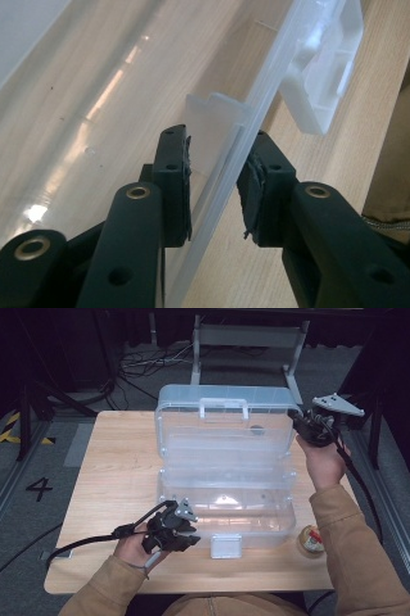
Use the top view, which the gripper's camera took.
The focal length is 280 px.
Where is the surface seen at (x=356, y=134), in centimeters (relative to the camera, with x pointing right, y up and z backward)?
(10.3, 1.4, -19.4)

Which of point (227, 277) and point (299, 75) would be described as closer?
point (299, 75)

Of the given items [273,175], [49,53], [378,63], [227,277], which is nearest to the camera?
[273,175]

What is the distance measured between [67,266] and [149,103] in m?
0.136

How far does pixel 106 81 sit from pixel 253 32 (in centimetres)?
11.1

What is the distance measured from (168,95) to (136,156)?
0.154 ft

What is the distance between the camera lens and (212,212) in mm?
83

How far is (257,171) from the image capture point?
87mm

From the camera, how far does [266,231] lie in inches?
3.42

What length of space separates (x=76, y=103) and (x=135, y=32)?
66 mm

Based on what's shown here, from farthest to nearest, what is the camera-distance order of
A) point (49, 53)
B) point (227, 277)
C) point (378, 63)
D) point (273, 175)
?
point (378, 63) > point (49, 53) > point (227, 277) > point (273, 175)

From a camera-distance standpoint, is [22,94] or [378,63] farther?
[378,63]

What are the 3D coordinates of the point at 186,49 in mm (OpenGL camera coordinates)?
(-13, 74, -197)

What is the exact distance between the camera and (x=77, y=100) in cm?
17.9

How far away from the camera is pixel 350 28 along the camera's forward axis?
146 mm

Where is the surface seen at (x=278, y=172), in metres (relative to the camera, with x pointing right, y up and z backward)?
(0.021, -0.005, -0.081)

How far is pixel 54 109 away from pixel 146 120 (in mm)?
60

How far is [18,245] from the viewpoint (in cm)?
5.8

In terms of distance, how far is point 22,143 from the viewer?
16.9 cm

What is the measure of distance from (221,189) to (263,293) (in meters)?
0.109

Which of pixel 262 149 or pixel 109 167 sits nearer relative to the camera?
pixel 262 149

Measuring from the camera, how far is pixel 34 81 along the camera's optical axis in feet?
0.588

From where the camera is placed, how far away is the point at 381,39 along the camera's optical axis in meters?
0.216
